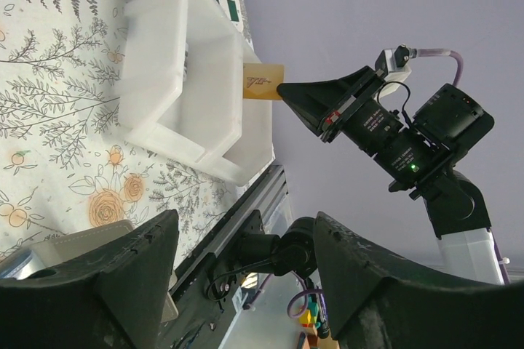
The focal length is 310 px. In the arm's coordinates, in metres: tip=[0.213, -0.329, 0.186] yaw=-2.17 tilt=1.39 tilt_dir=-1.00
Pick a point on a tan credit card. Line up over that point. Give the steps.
Tan credit card: pixel (263, 74)
Where the gripper would land: (18, 229)
Error right in the image ≈ 0.219 m
Error up in the image ≈ 0.229 m
Image right, in the arm's axes = (cos(yaw), sin(yaw)) = (cos(-2.17), sin(-2.17)) = (-0.564, -0.826)
Image up, in the arm's axes = (-sin(yaw), cos(yaw)) = (0.826, -0.564)
Move = error right · image right + error up · image up = 0.219 · (-0.564, -0.826) + 0.229 · (0.826, -0.564) = (0.066, -0.310) m
Target = tip + move = (0.213, -0.329) + (0.066, -0.310) = (0.279, -0.639) m
Length of the move = √(0.066² + (-0.310)²) = 0.317 m
Lined up before the move (within 0.02 m)? 0.317 ≥ 0.02, so no
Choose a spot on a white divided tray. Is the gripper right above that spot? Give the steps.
White divided tray: pixel (189, 119)
Where the gripper would land: (18, 229)
Error right in the image ≈ 0.166 m
Error up in the image ≈ 0.153 m
Image right, in the arm's axes = (cos(yaw), sin(yaw)) = (cos(-2.17), sin(-2.17)) = (-0.564, -0.826)
Image up, in the arm's axes = (-sin(yaw), cos(yaw)) = (0.826, -0.564)
Move = error right · image right + error up · image up = 0.166 · (-0.564, -0.826) + 0.153 · (0.826, -0.564) = (0.033, -0.223) m
Target = tip + move = (0.213, -0.329) + (0.033, -0.223) = (0.246, -0.552) m
Length of the move = √(0.033² + (-0.223)²) = 0.225 m
Lined up (within 0.02 m)? 0.225 ≥ 0.02, so no
